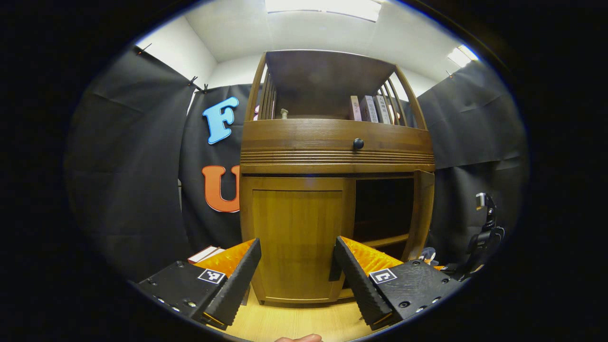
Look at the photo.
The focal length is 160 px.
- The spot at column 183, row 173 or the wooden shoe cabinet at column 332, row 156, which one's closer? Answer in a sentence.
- Of the two, the wooden shoe cabinet at column 332, row 156 and the spot at column 183, row 173, the one nearest the camera is the wooden shoe cabinet at column 332, row 156.
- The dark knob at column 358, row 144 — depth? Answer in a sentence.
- The camera sees the dark knob at column 358, row 144 at a depth of 31.7cm.
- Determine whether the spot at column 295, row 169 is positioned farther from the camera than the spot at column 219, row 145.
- Nope.
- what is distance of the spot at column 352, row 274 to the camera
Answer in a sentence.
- The camera sees the spot at column 352, row 274 at a depth of 8.6cm.
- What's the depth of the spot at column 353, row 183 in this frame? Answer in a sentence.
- The spot at column 353, row 183 has a depth from the camera of 32.9cm.
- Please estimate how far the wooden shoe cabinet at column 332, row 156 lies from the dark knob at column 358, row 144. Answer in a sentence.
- The wooden shoe cabinet at column 332, row 156 and the dark knob at column 358, row 144 sit about 6.7cm from each other.
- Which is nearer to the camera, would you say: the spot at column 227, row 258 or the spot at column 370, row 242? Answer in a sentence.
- In the depth comparison of the spot at column 227, row 258 and the spot at column 370, row 242, the closer one is the spot at column 227, row 258.
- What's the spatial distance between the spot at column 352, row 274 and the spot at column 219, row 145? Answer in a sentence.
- The spot at column 219, row 145 lies at a distance from the spot at column 352, row 274 of about 87.7cm.
